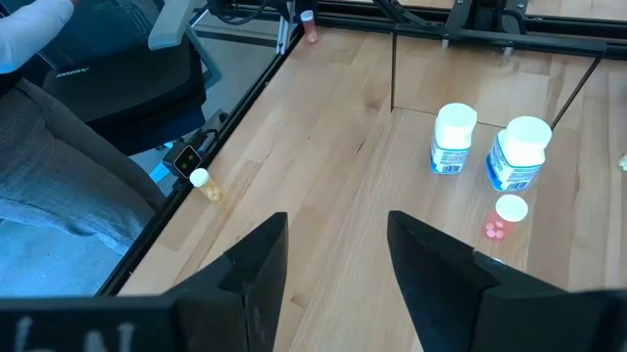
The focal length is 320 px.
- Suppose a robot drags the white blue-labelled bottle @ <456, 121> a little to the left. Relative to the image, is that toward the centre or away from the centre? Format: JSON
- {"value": "toward the centre"}
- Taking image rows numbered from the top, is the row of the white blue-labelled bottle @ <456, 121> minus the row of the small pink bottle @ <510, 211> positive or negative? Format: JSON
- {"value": "negative"}
